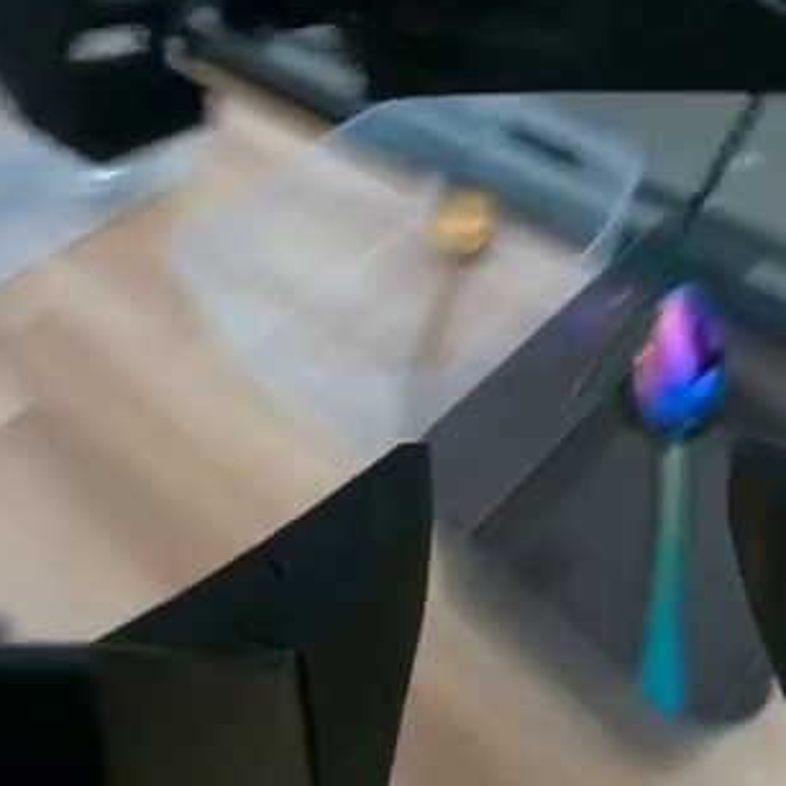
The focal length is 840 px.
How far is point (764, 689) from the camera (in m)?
0.314
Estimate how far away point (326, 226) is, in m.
0.491
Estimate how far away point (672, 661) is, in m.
0.320
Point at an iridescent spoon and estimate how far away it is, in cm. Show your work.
Position in the image: (677, 380)
Endpoints: (640, 680), (690, 287)
Apparent size = √((690 − 640)² + (680 − 287)²) = 396 px
Real size ≈ 17.7 cm
Distance from the camera = focal length × real size ÷ apparent size = 840 × 17.7 ÷ 396 = 37.5 cm
